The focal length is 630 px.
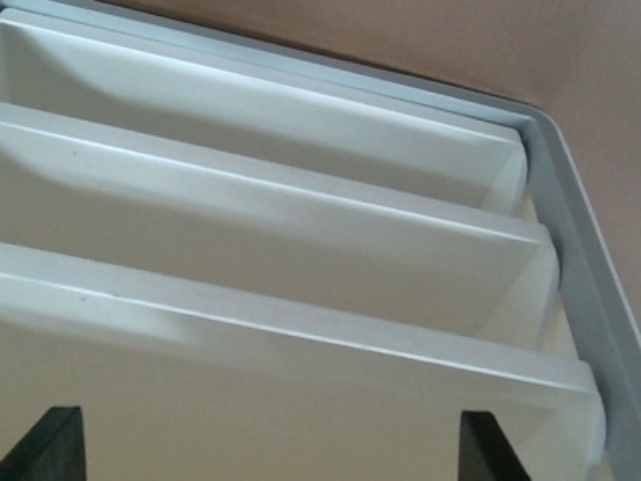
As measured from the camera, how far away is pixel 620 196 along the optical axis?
1.140ft

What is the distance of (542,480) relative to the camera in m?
0.204

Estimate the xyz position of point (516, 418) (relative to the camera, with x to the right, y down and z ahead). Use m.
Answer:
(0.064, 0.058, 0.209)

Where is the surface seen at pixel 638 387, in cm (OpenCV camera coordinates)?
(9.2, 4.2, 18.6)

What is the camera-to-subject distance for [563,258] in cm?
23.6

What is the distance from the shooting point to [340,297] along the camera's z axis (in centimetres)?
27.9

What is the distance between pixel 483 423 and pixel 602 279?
9.7 cm

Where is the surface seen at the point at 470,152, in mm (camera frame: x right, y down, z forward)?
(72, -42, 302)

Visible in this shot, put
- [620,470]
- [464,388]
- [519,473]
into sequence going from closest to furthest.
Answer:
[519,473], [620,470], [464,388]

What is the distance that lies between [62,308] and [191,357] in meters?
0.043

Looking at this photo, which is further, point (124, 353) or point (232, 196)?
point (232, 196)

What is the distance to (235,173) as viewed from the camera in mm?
241

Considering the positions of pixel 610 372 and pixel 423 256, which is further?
pixel 423 256

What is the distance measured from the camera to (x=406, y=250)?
0.841ft

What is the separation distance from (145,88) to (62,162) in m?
0.068

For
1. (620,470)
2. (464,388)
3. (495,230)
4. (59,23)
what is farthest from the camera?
(59,23)

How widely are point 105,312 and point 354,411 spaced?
0.089 m

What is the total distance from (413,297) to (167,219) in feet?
0.358

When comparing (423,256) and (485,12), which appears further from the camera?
(485,12)

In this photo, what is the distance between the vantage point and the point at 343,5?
284 mm

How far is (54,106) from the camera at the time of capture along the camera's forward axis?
0.296 meters

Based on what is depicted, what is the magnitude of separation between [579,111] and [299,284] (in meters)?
0.166

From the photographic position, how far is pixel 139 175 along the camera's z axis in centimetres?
24.3
